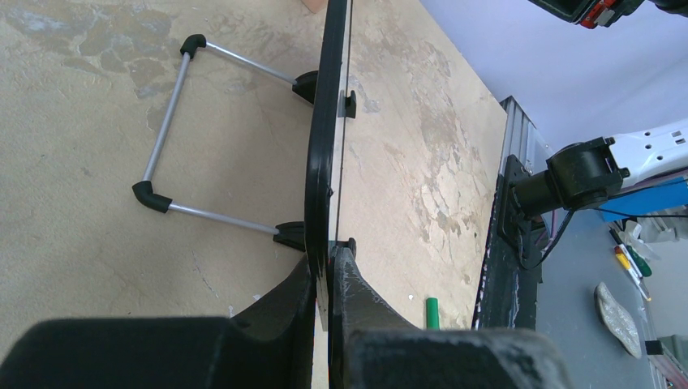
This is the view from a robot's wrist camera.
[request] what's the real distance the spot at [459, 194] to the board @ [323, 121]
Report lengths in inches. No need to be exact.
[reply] 17 inches
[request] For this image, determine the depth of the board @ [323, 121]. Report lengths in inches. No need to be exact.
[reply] 3 inches
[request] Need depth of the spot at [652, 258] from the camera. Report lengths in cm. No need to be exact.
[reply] 89 centimetres
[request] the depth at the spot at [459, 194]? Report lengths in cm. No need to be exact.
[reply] 48 centimetres
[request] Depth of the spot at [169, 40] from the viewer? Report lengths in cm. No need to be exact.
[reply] 28 centimetres
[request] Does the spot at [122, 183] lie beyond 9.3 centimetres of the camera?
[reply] Yes
